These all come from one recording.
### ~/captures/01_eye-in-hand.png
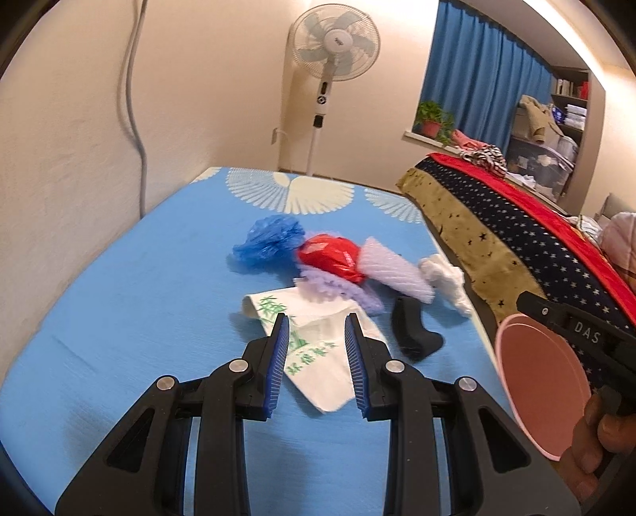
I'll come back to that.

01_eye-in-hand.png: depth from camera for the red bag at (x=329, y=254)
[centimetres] Roughly 22.9cm
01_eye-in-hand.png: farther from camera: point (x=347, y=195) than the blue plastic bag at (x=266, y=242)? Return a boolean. True
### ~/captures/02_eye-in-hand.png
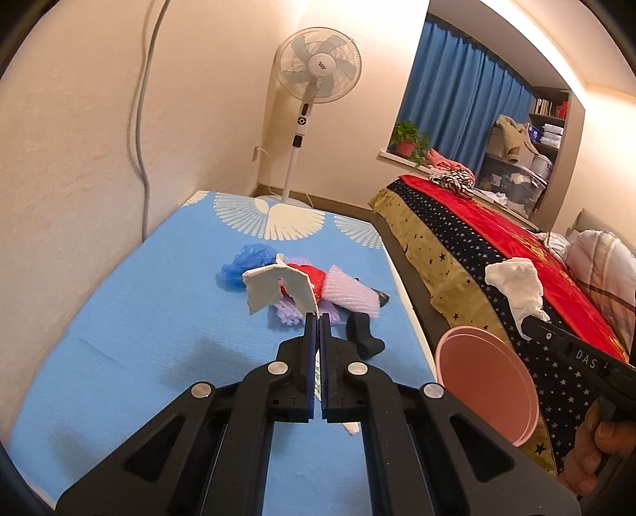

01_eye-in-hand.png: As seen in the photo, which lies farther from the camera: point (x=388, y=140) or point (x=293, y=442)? Point (x=388, y=140)
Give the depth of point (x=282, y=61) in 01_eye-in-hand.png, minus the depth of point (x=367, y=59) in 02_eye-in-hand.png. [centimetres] -28.2cm
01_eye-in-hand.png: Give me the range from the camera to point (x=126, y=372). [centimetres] Roughly 12.7cm
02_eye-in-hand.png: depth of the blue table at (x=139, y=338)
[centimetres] Roughly 20.6cm
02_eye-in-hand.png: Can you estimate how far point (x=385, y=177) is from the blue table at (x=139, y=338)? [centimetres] Roughly 167.8cm
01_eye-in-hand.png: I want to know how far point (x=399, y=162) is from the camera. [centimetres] Roughly 146.1cm
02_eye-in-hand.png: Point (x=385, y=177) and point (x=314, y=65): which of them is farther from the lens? Point (x=385, y=177)
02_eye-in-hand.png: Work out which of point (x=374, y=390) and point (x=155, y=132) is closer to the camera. Point (x=374, y=390)
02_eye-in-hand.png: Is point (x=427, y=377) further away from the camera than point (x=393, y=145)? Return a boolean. False
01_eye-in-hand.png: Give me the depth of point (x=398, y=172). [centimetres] Roughly 149.9cm
